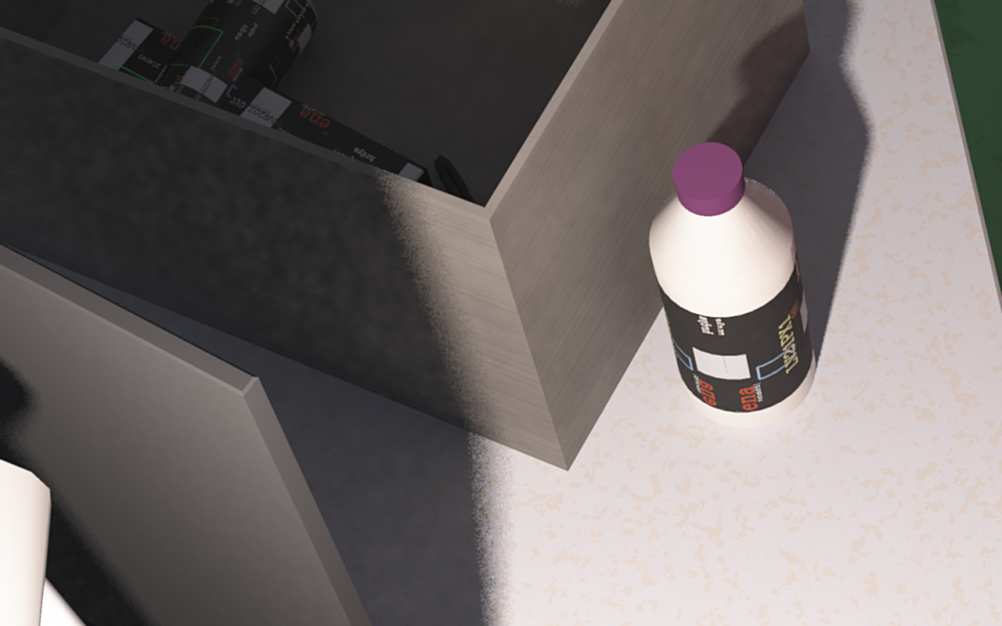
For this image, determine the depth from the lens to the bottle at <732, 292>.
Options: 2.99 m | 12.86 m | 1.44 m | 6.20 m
1.44 m
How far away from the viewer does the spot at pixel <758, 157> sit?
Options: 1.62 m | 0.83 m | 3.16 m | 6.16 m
1.62 m
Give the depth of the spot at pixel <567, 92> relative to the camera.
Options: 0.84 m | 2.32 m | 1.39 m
1.39 m
